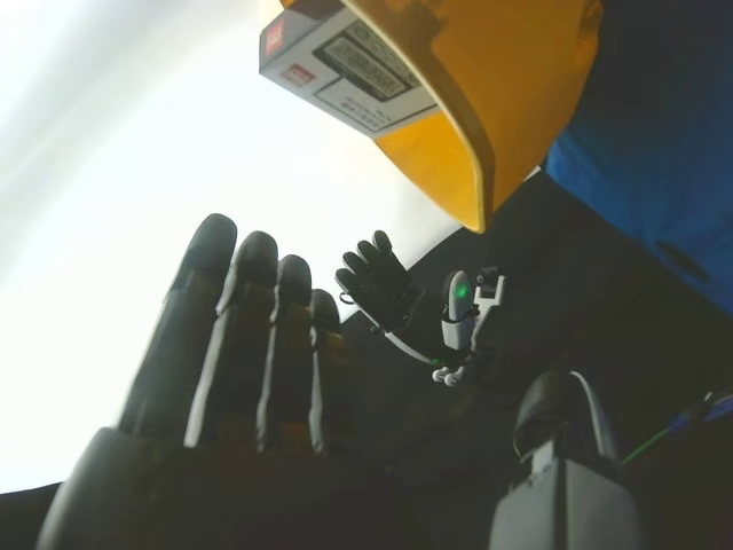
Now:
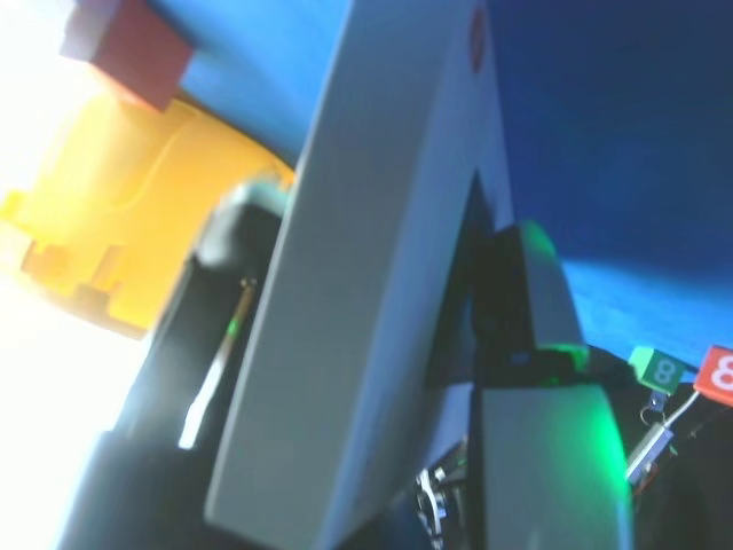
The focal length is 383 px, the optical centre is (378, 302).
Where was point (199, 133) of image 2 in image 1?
out of view
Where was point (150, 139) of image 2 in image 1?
out of view
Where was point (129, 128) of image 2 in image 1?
out of view
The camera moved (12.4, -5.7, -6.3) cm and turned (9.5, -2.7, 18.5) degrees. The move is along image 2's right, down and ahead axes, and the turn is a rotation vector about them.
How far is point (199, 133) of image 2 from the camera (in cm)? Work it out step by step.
Same point in image 1: out of view, so can't triangulate
Estimated depth ≈ 16.1 cm
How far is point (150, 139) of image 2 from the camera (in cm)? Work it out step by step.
Same point in image 1: out of view, so can't triangulate
Estimated depth ≈ 15.3 cm
